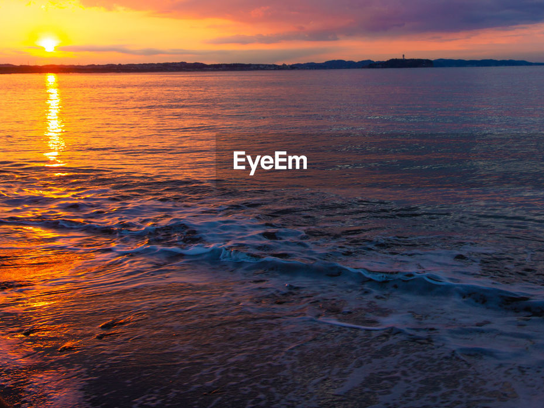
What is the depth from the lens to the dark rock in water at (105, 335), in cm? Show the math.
Edge pixels: (95, 337), (119, 332)
Physical span parallel to the image plane ≈ 27.7 cm
Apparent span = √((119 − 95)² + (337 − 332)²) = 25 px
Focal length ≈ 460 px
Depth = focal length × physical span / apparent span = 460 × 27.7 / 25 = 509.7 cm
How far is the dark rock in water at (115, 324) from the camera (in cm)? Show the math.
Edge pixels: (99, 327), (131, 317)
Physical span parallel to the image plane ≈ 38.7 cm
Apparent span = √((131 − 99)² + (327 − 317)²) = 34 px
Depth = focal length × physical span / apparent span = 460 × 38.7 / 34 = 523.6 cm
